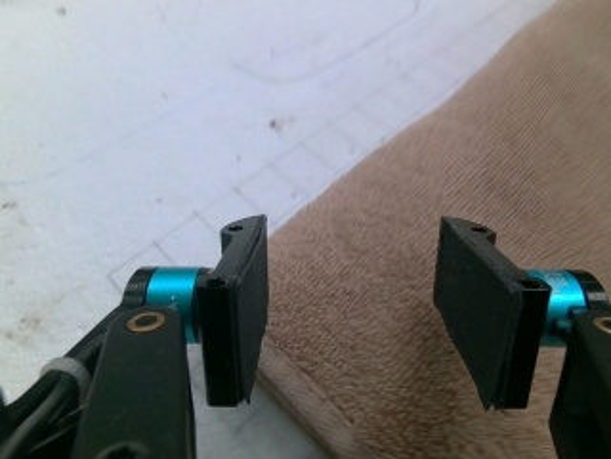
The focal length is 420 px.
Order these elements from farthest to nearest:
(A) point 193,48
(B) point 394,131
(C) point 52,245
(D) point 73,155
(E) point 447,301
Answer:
(A) point 193,48 > (B) point 394,131 > (D) point 73,155 > (C) point 52,245 > (E) point 447,301

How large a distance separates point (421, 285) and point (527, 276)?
0.061 meters

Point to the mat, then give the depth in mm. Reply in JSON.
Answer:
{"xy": [415, 203], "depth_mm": 159}

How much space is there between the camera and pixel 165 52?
0.738ft

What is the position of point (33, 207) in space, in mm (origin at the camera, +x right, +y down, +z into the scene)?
(-106, -9, 163)

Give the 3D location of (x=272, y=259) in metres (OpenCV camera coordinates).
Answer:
(-0.011, 0.010, 0.140)

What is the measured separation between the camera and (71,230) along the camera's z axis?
0.158 metres

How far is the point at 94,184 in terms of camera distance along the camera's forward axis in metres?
0.171

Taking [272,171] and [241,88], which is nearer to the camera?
[272,171]

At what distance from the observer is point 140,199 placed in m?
0.168

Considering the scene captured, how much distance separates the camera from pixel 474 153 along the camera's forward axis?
0.564 feet

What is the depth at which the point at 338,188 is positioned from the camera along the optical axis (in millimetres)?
166

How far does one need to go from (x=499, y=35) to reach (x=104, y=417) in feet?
0.962

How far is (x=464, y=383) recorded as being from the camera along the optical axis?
10.6cm

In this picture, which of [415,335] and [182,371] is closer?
[182,371]

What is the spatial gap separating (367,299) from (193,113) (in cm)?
12.7

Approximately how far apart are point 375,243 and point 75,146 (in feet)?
0.449

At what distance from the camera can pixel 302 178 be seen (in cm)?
17.9
